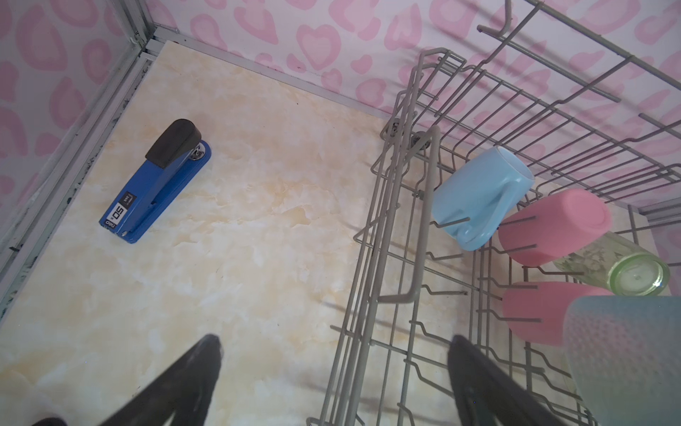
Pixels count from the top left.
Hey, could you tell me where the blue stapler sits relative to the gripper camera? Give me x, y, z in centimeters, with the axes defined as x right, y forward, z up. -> -20.2, 27.3, 3.5
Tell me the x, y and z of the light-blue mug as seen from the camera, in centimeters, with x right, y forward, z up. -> 17.8, 28.6, 2.0
